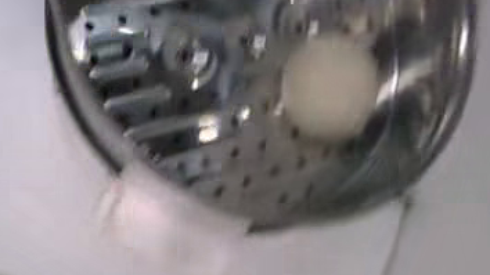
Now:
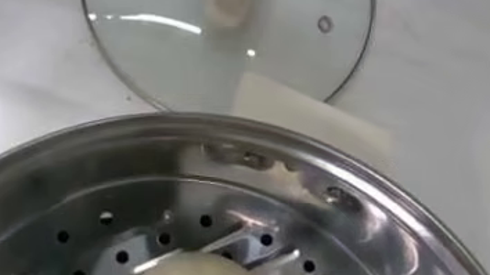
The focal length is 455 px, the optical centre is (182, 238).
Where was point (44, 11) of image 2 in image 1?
out of view
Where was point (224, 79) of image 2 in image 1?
out of view
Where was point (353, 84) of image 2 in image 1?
out of view
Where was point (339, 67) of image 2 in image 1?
out of view
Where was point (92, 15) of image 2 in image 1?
out of view
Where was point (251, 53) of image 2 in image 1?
out of view
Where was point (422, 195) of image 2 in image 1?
out of view
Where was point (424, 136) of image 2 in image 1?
out of view
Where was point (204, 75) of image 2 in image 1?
out of view
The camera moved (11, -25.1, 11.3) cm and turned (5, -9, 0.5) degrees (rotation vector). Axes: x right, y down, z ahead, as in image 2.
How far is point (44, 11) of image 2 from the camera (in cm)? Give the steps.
Same point in image 1: out of view, so can't triangulate
Depth by eye: about 41.6 cm
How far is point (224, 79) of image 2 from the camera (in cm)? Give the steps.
Same point in image 1: out of view, so can't triangulate
Depth by eye: about 42.0 cm
